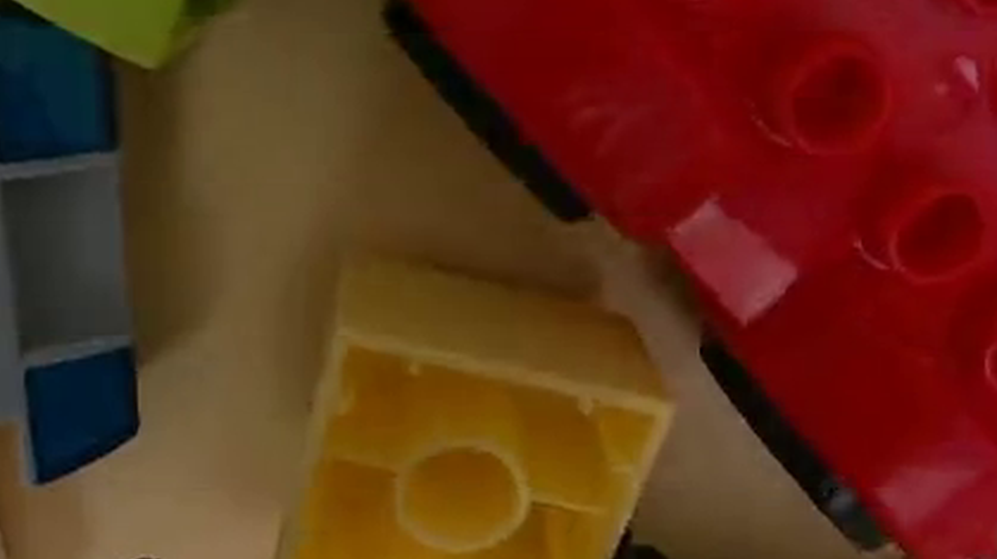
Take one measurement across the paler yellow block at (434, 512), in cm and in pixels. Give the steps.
Actual size ≈ 3.1 cm
Edge pixels: (307, 483), (610, 554)
Apparent size = √((610 − 307)² + (554 − 483)²) = 311 px
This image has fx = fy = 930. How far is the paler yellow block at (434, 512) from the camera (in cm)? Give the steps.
Distance from the camera = focal length × actual size / apparent size = 930 × 3.1 / 311 = 9.3 cm
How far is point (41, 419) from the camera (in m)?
0.095
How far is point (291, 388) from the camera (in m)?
0.113
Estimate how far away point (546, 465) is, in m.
0.089
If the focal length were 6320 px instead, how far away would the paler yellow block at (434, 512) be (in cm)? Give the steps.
Distance from the camera = focal length × actual size / apparent size = 6320 × 3.1 / 311 = 63.0 cm
